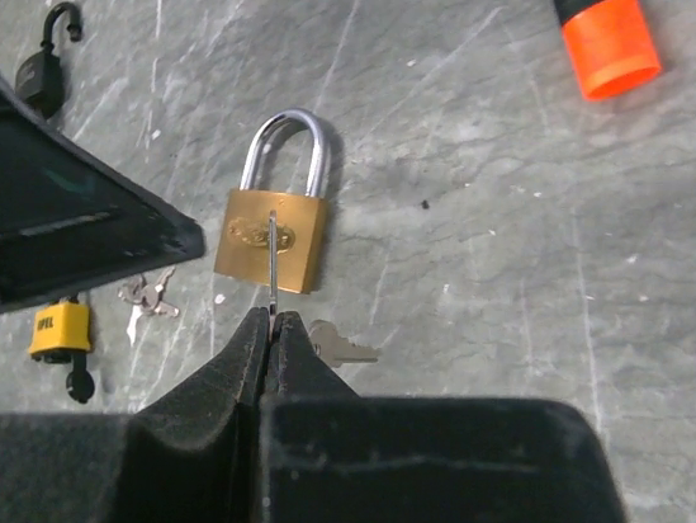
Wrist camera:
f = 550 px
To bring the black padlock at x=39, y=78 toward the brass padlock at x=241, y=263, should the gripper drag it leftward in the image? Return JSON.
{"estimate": "no"}
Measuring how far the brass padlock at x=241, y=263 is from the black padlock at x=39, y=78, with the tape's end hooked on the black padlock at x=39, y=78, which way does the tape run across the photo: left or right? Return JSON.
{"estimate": "right"}
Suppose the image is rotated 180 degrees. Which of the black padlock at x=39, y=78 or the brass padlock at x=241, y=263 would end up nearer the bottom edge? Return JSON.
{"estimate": "the black padlock"}
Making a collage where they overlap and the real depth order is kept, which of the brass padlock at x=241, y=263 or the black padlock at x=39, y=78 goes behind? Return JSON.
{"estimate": "the black padlock"}
